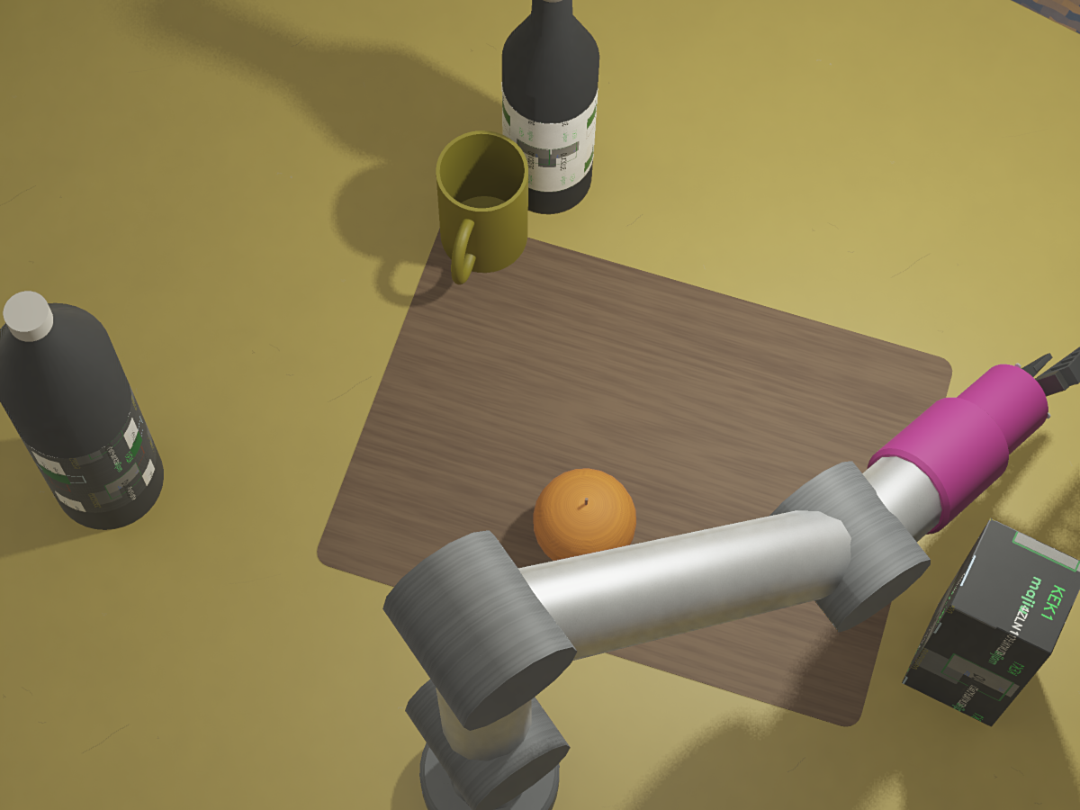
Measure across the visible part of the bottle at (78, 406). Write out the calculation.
Physical size: about 8.5 cm
Endpoints: (18, 432), (129, 385)
Size in the image = sqrt((129 - 18)^2 + (432 - 385)^2) = 121 px
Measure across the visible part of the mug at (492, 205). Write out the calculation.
Physical size: about 7.2 cm
Endpoints: (438, 210), (527, 203)
Size in the image = sqrt((527 - 438)^2 + (210 - 203)^2) = 89 px
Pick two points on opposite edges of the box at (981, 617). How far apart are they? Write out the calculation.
Physical size: about 8.8 cm
Endpoints: (943, 598), (1051, 651)
Size in the image = sqrt((1051 - 943)^2 + (651 - 598)^2) = 120 px
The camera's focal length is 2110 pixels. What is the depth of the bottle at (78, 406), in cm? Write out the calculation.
Depth = focal length * physical size / size in the image = 2110 * 8.5 / 121 = 148.2 cm
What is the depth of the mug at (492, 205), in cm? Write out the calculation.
Depth = focal length * physical size / size in the image = 2110 * 7.2 / 89 = 170.7 cm
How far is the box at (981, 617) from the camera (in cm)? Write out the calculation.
Depth = focal length * physical size / size in the image = 2110 * 8.8 / 120 = 154.7 cm
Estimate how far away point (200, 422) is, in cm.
171.5
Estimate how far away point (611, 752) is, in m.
1.612
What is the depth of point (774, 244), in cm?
178.4
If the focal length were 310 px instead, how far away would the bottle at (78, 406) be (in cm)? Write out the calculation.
Depth = focal length * physical size / size in the image = 310 * 8.5 / 121 = 21.8 cm
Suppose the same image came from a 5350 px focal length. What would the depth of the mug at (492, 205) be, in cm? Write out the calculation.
Depth = focal length * physical size / size in the image = 5350 * 7.2 / 89 = 432.8 cm
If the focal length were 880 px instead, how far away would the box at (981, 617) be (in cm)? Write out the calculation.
Depth = focal length * physical size / size in the image = 880 * 8.8 / 120 = 64.5 cm
